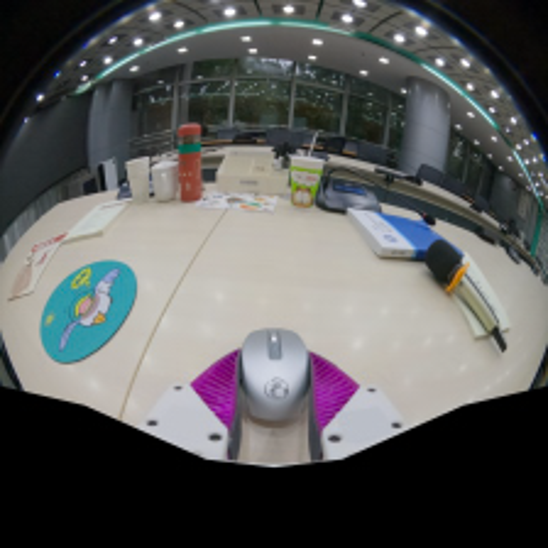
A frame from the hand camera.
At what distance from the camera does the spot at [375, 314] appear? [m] I'd estimate 0.262 m.
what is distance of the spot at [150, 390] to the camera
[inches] Estimated at 6.1 in.
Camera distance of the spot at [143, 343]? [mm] The spot at [143, 343] sits about 196 mm away.
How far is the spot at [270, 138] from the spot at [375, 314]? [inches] The distance is about 99.4 in.
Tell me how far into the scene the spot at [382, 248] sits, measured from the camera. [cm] Around 36.4 cm.
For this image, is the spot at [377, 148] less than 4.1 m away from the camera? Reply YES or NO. YES.
